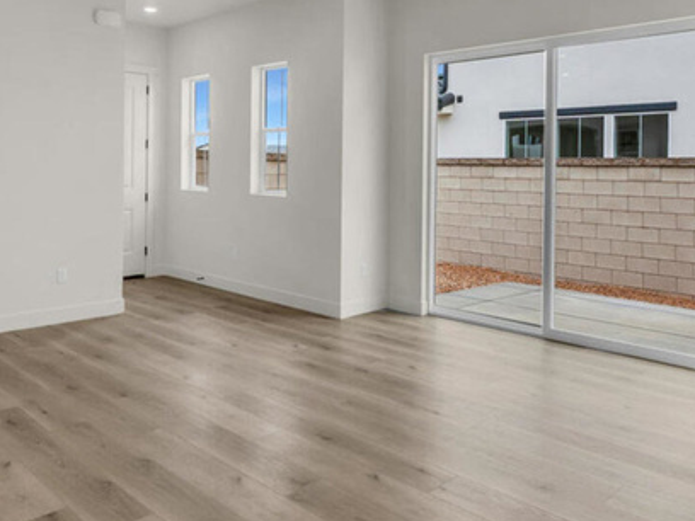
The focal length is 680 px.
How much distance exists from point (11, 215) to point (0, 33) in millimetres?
1376

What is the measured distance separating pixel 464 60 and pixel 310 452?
3605 millimetres

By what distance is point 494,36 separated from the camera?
5146mm

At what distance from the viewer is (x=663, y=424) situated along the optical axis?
357 cm

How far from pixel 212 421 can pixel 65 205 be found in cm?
273

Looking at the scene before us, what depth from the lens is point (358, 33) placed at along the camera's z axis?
561cm

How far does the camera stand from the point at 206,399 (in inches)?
151

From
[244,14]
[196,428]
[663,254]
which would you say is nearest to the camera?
[196,428]

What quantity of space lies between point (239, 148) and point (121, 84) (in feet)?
4.61

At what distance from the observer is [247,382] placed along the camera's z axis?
4.13 m

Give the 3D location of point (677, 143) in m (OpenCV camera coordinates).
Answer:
(2.36, -0.88, 4.81)

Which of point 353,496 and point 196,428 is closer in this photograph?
point 353,496

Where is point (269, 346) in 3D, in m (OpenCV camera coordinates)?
(-0.56, 0.56, 4.92)

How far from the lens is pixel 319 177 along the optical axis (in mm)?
5833

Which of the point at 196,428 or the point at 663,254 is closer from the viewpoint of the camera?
the point at 196,428

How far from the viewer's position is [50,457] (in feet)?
10.1

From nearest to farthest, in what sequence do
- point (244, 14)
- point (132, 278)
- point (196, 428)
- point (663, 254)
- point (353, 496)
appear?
point (353, 496)
point (196, 428)
point (663, 254)
point (244, 14)
point (132, 278)

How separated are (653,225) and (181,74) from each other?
4.97 m

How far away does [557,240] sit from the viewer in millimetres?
5283

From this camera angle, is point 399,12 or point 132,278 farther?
point 132,278

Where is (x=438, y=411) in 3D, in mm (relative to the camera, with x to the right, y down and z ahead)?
(475, 757, 3725)

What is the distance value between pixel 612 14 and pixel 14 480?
440cm

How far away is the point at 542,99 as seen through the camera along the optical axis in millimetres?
5200
